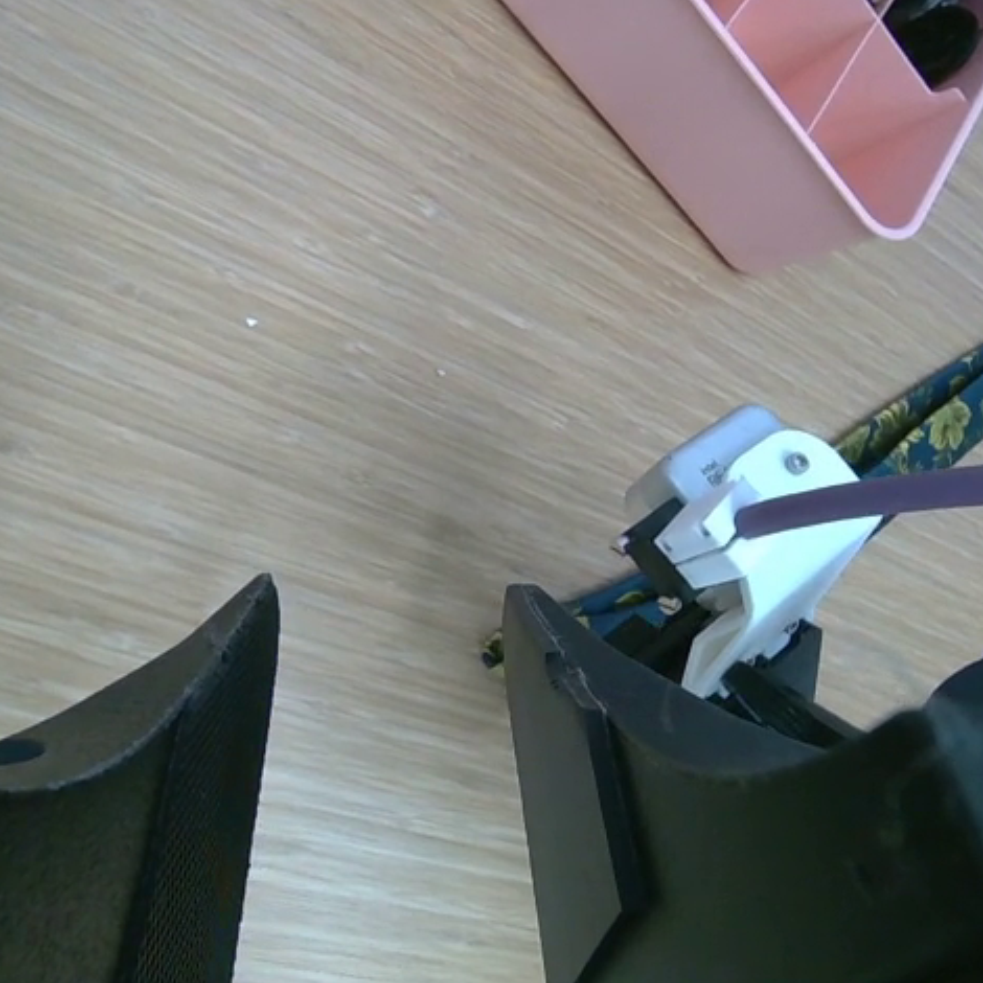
- Would a 60 centimeters advance of the TCP along its approach vector fall short of the pink tray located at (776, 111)?
- No
- what's the side-to-side gap from the fingers to the pink tray
(in centimetres) Answer in a sentence.
- The horizontal offset in the image from the tool tip to the pink tray is 15.5 centimeters to the right.
